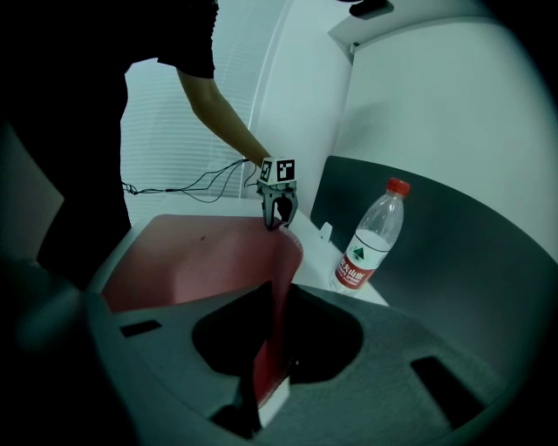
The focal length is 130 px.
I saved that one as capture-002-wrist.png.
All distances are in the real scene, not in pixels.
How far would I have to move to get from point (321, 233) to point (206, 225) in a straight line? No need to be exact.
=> 14 inches
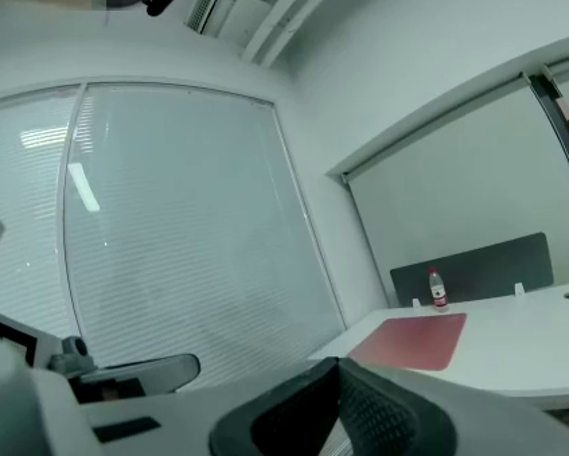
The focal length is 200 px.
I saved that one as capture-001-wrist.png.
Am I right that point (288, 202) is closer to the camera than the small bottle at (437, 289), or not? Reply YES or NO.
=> NO
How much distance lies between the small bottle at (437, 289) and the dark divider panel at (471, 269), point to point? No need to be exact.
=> 7 inches
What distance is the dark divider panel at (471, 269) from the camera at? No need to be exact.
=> 26 inches
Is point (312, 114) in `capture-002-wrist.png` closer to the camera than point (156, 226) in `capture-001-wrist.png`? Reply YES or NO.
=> YES
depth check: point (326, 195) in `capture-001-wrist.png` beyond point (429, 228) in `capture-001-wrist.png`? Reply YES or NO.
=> YES
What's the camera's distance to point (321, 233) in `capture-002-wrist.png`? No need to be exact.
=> 16 inches
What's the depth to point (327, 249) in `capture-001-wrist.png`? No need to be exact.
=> 48 inches
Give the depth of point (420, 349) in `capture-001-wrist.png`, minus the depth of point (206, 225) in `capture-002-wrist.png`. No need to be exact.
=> 8 inches
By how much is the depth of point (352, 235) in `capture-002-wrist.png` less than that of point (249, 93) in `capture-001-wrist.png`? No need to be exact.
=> 43 inches
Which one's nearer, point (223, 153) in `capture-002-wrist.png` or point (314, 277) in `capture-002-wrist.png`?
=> point (314, 277) in `capture-002-wrist.png`
